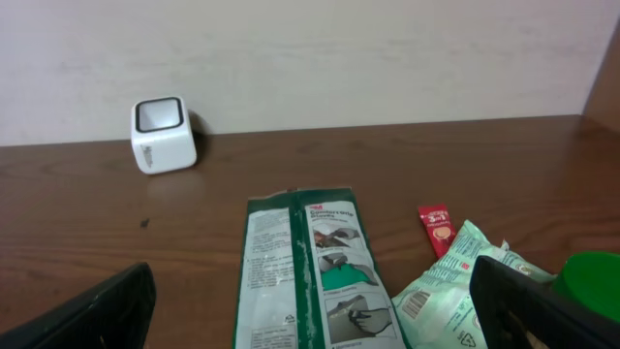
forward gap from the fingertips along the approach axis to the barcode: 123 mm
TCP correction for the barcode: Right by 92 mm; down by 132 mm
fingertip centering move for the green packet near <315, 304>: Right by 6 mm; down by 134 mm
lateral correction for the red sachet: Right
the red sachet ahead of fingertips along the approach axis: 240 mm
